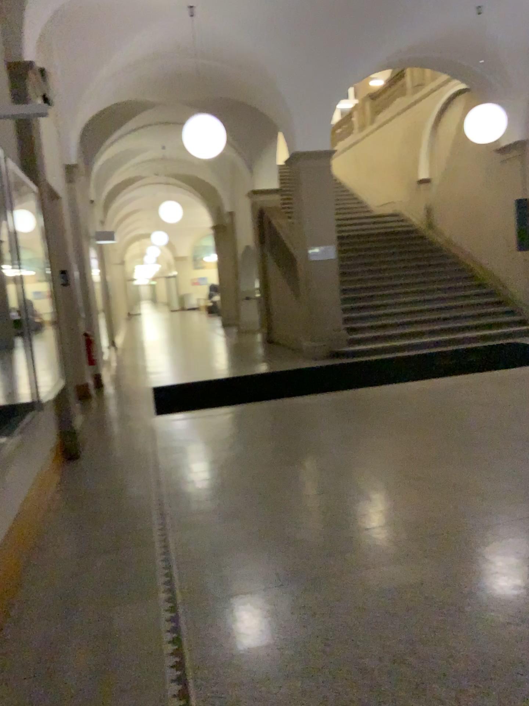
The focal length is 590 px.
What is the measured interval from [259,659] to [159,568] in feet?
2.95

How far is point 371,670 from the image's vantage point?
6.70 feet

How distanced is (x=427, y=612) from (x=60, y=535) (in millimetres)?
2105

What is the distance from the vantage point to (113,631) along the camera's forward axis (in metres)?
2.41

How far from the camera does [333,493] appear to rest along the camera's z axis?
3.72 m

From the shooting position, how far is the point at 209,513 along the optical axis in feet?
11.7

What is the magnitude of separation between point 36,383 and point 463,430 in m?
3.30

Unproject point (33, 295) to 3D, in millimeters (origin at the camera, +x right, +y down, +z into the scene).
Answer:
(-1388, -302, 3559)

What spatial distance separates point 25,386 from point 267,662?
201 cm

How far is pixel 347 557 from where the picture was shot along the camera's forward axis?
2861 millimetres

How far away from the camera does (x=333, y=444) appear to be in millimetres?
4930

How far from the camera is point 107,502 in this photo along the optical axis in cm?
388

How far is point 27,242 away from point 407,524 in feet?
9.05

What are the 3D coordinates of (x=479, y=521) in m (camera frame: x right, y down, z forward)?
(1.15, 0.93, 3.13)

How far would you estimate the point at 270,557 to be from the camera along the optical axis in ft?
9.59

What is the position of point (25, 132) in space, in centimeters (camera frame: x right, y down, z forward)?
(-190, -170, 471)

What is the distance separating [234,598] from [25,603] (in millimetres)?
959

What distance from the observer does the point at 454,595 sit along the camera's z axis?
246 cm
